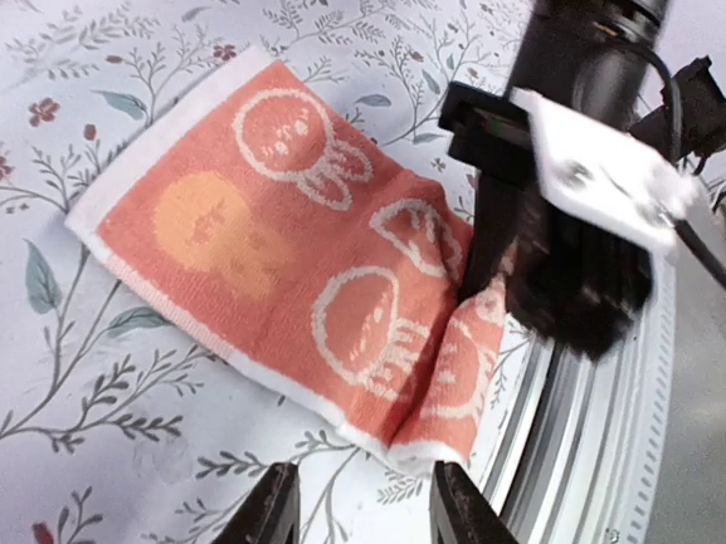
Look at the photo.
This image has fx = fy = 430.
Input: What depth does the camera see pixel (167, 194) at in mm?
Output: Approx. 160 millimetres
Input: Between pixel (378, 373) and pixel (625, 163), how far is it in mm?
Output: Approx. 121 millimetres
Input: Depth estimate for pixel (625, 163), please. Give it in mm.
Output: Approx. 100 millimetres
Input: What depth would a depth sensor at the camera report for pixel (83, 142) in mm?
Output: Approx. 158 millimetres
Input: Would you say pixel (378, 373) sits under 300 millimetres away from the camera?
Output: Yes
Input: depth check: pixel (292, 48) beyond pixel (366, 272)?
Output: Yes
